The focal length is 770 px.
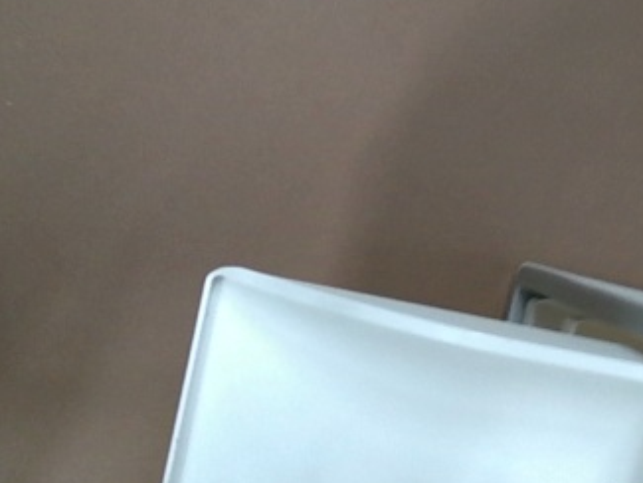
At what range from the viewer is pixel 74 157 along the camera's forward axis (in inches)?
15.72

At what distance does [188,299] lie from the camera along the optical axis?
409 millimetres

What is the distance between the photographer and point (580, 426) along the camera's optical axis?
0.267m

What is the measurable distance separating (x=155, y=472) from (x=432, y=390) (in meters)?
0.209

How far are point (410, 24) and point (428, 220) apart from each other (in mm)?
104

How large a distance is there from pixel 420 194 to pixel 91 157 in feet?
0.548

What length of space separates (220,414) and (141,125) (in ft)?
0.619

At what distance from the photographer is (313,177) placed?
40.4cm

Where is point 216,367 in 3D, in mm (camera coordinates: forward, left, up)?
(259, 33, -41)

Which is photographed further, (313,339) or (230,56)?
(230,56)

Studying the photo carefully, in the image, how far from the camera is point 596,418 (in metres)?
0.266

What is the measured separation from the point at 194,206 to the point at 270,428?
0.556 ft

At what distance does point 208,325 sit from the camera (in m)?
0.258

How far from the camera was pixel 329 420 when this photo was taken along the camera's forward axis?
10.37 inches

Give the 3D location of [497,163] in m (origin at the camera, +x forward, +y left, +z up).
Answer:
(0.407, -0.096, 0.043)

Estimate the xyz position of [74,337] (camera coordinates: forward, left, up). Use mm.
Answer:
(409, 123, -48)

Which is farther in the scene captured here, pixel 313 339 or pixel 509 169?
pixel 509 169

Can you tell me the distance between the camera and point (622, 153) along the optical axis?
16.10 inches

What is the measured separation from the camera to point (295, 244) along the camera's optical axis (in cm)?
40.8

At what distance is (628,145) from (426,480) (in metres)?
0.239
